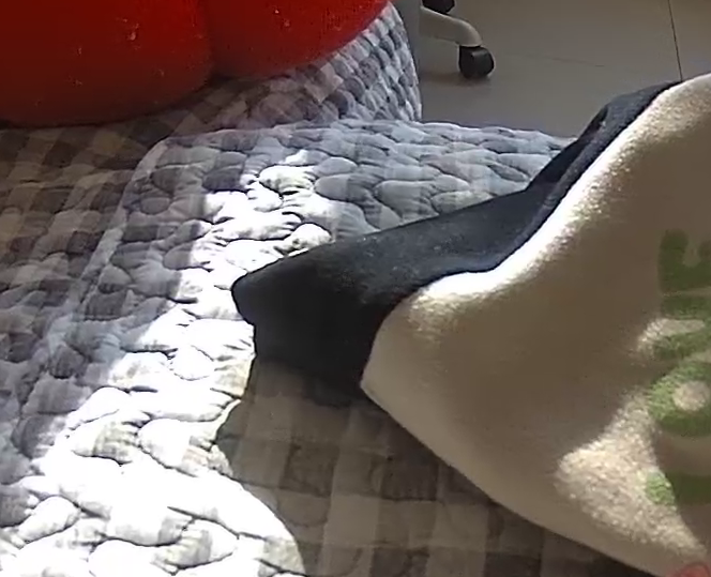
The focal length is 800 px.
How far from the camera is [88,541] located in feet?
0.700

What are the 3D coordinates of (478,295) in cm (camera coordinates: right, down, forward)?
(3.2, 0.2, 21.1)

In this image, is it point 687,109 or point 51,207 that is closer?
point 687,109

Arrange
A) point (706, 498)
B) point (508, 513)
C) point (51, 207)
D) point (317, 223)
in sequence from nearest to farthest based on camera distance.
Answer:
point (706, 498) → point (508, 513) → point (317, 223) → point (51, 207)

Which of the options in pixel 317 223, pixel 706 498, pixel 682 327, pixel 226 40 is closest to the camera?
pixel 706 498

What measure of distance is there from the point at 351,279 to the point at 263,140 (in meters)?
0.160

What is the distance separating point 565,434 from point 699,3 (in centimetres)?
190.2

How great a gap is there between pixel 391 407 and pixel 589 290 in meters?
0.063

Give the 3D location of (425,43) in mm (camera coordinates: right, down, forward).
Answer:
(123, -470, 1472)

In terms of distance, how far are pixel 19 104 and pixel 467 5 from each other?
143.4 centimetres

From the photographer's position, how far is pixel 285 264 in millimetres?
247

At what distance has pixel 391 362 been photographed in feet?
0.711

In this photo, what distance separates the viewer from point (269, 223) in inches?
12.69

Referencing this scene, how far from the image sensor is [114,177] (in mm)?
367

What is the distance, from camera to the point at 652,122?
22.0 cm

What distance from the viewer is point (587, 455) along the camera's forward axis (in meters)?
0.193

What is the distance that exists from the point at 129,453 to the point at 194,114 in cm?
25.1

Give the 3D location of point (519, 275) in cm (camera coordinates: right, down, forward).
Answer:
(4.3, -0.4, 21.0)

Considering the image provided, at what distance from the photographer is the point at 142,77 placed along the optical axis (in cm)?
39.1

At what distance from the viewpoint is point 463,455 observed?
0.205 meters

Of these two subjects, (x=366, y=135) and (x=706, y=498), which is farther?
(x=366, y=135)

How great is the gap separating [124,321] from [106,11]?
0.579 feet
